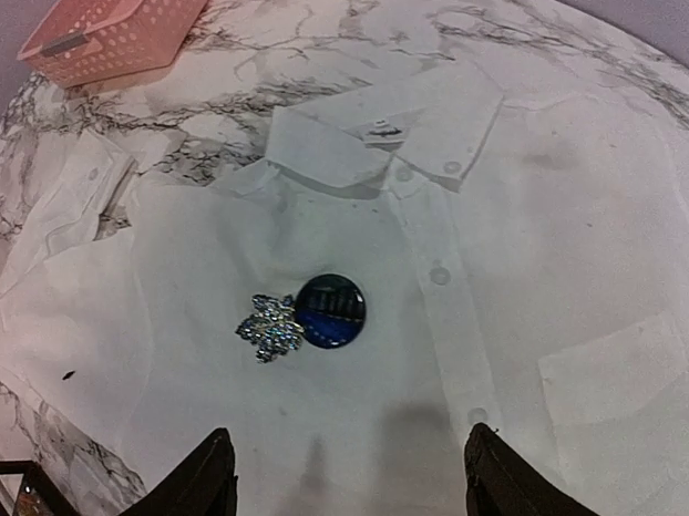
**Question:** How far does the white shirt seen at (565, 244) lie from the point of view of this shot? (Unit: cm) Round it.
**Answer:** 21 cm.

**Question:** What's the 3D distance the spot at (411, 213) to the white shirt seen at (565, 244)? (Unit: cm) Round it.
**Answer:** 10 cm.

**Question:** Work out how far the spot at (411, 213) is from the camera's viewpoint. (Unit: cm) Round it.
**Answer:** 23 cm.

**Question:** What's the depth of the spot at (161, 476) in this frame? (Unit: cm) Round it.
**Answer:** 20 cm.

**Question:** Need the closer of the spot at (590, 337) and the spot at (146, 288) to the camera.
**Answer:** The spot at (590, 337).

